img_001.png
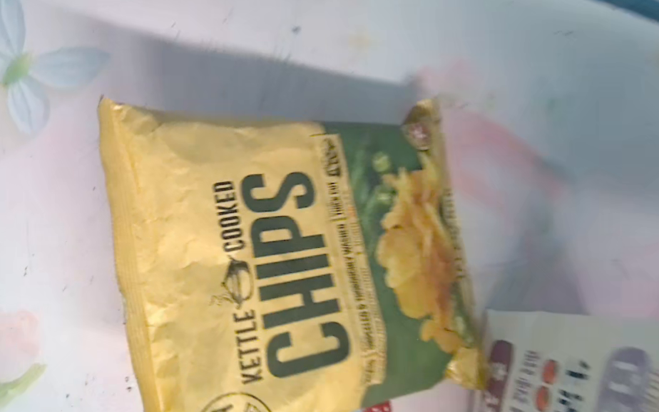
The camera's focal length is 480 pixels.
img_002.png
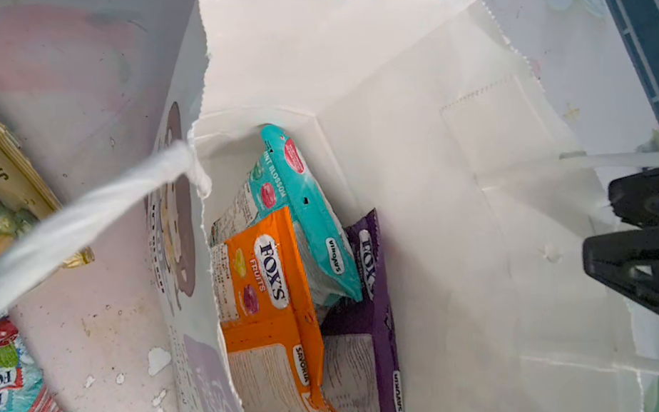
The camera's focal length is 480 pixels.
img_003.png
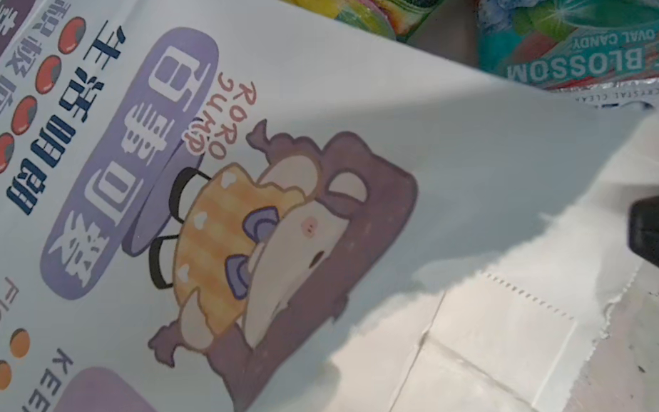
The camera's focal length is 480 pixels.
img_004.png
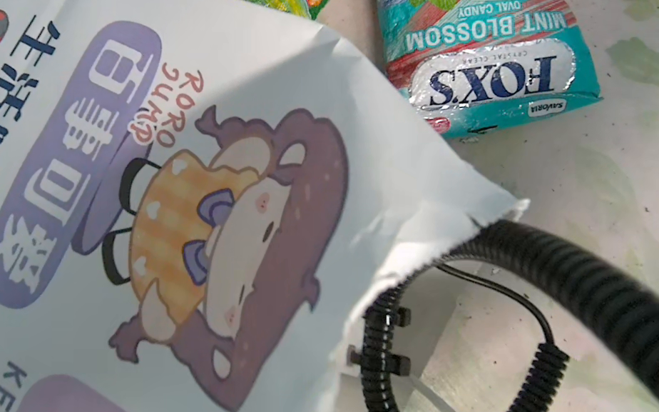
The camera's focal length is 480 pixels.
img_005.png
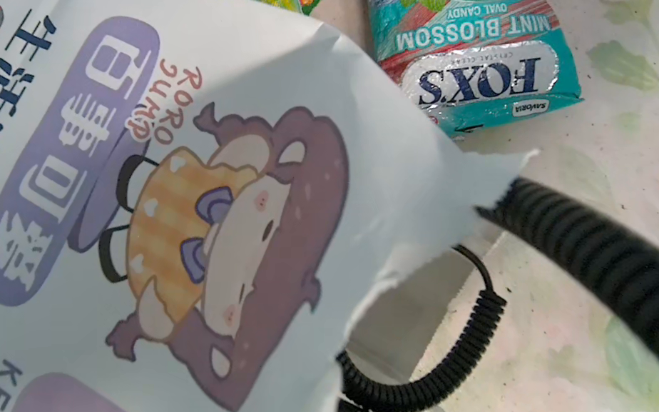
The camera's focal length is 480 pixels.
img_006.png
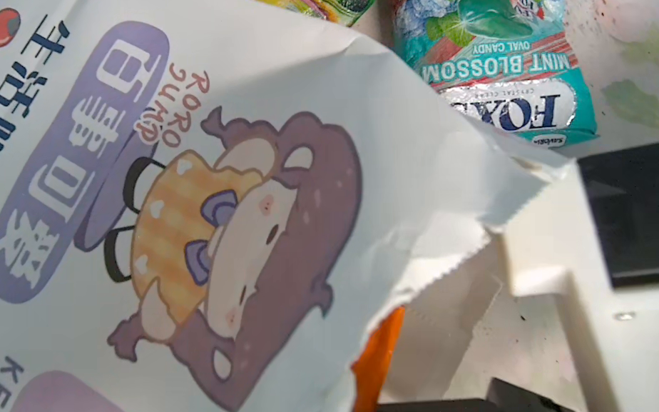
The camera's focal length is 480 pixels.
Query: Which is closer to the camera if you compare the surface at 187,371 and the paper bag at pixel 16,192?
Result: surface at 187,371
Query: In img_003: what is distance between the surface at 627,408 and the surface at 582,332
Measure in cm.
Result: 18.3
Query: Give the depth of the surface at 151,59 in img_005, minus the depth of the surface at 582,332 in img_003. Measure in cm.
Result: -2.8
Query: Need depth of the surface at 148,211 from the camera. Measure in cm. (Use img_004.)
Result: 11.8
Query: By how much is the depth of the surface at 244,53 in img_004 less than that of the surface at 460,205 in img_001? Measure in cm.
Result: 33.0
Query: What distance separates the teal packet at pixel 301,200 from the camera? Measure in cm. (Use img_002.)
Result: 28.9
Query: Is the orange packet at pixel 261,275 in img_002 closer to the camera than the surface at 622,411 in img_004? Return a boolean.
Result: True
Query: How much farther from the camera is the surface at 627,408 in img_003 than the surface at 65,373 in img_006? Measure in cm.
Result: 19.1
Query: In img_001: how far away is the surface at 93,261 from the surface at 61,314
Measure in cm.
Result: 4.1
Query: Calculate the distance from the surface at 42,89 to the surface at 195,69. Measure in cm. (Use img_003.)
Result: 6.3
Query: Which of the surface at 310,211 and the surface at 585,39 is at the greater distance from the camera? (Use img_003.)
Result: surface at 585,39
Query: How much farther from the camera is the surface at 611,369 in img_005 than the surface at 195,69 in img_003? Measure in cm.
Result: 23.2
